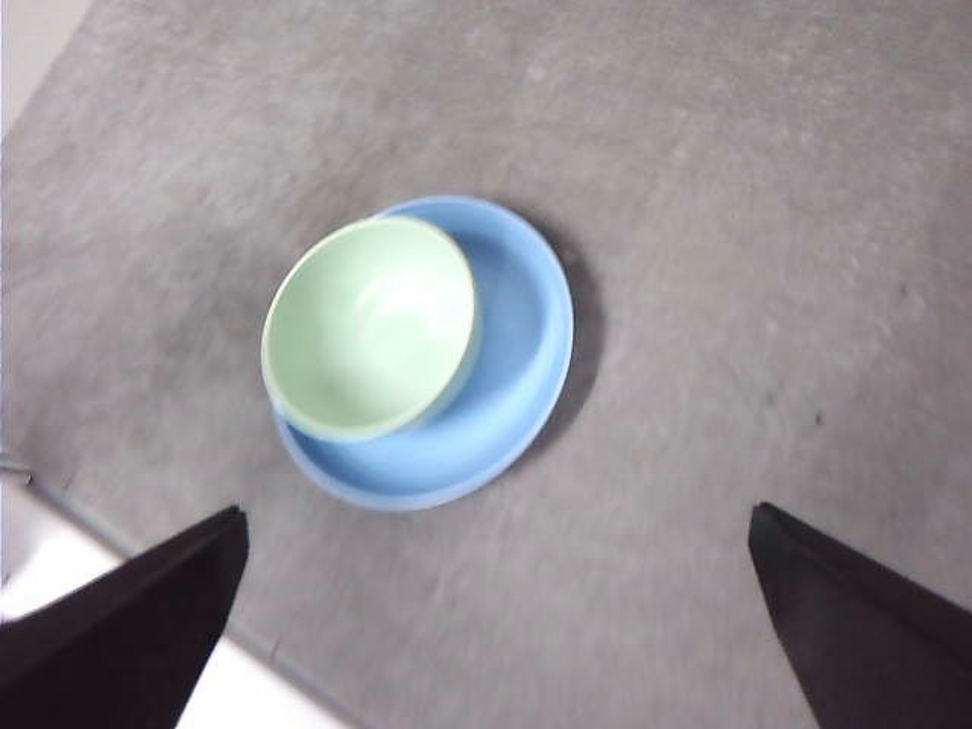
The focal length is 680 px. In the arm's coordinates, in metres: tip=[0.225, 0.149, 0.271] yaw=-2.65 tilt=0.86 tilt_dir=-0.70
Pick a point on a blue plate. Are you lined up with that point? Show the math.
Blue plate: pixel (430, 463)
Spot straight below the gripper: (695, 612)
Gap right in the image ~ -0.139 m
Gap up in the image ~ 0.082 m
Image right, in the arm's axes = (cos(yaw), sin(yaw)) = (cos(-2.65), sin(-2.65)) = (-0.882, -0.472)
Image up, in the arm's axes = (-sin(yaw), cos(yaw)) = (0.472, -0.882)
Move = gap right * image right + gap up * image up = -0.139 * (-0.882, -0.472) + 0.082 * (0.472, -0.882) = (0.161, -0.007) m
Goal = tip + move = (0.225, 0.149) + (0.161, -0.007) = (0.386, 0.142) m
Distance to move = sqrt(0.161**2 + (-0.007)**2) = 0.161 m
Lined up (within 0.02 m)? 0.161 >= 0.02, so no
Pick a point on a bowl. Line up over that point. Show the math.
Bowl: pixel (369, 330)
Spot straight below the gripper: (695, 612)
Gap right in the image ~ -0.180 m
Gap up in the image ~ 0.169 m
Image right, in the arm's axes = (cos(yaw), sin(yaw)) = (cos(-2.65), sin(-2.65)) = (-0.882, -0.472)
Image up, in the arm's axes = (-sin(yaw), cos(yaw)) = (0.472, -0.882)
Move = gap right * image right + gap up * image up = -0.180 * (-0.882, -0.472) + 0.169 * (0.472, -0.882) = (0.239, -0.064) m
Goal = tip + move = (0.225, 0.149) + (0.239, -0.064) = (0.464, 0.085) m
Distance to move = sqrt(0.239**2 + (-0.064)**2) = 0.247 m
Lined up before the move (within 0.02 m)? 0.247 >= 0.02, so no
